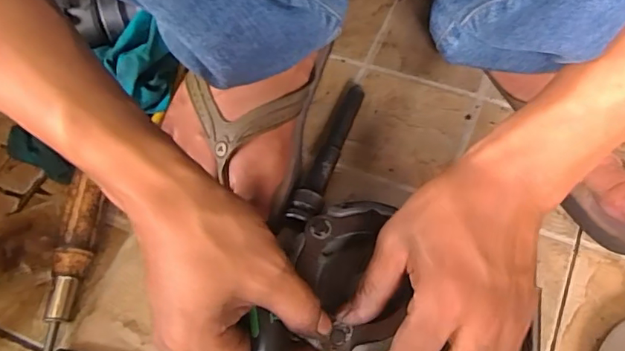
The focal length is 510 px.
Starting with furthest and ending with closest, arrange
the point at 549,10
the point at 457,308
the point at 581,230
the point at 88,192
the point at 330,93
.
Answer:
the point at 330,93, the point at 88,192, the point at 581,230, the point at 457,308, the point at 549,10

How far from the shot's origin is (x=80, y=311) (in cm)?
36.1

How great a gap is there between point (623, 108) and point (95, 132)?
255 mm

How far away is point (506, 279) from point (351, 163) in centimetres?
17.0

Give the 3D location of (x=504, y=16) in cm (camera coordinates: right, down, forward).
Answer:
(9.6, -7.9, 24.9)

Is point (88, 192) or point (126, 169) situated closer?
point (126, 169)

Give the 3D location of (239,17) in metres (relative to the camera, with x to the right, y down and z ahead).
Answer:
(-0.033, -0.074, 0.249)

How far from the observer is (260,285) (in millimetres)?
256

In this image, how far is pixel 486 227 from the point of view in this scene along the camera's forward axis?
252 millimetres

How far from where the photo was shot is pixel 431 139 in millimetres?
395

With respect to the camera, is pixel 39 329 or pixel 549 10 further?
pixel 39 329

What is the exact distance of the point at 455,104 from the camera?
1.347 feet

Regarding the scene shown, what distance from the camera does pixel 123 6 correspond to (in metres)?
0.44

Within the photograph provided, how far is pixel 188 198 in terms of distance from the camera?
259 millimetres

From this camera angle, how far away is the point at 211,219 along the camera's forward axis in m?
0.26

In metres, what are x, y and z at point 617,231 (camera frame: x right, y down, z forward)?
(0.207, 0.038, 0.324)

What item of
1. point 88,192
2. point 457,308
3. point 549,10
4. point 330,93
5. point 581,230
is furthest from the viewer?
point 330,93

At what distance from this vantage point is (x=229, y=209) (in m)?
0.26

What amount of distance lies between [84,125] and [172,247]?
0.07 meters

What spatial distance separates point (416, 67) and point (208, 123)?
0.18 m

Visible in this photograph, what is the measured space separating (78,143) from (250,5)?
10.5cm

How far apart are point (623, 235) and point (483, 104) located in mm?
148
